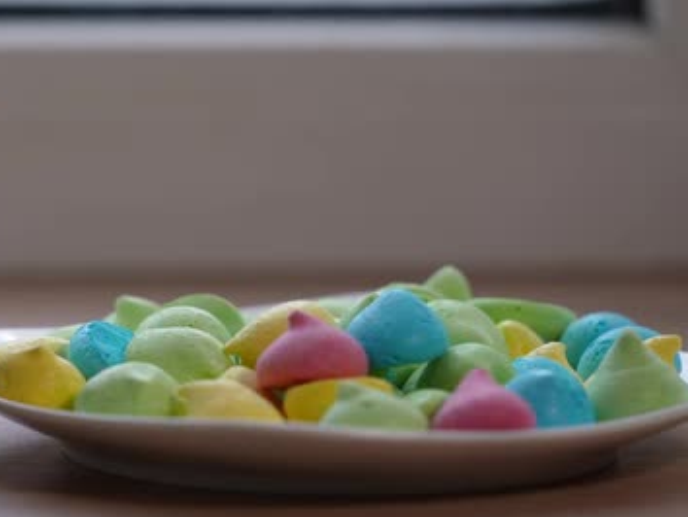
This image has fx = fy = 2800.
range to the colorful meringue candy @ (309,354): 615 millimeters
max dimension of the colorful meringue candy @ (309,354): 23 millimeters
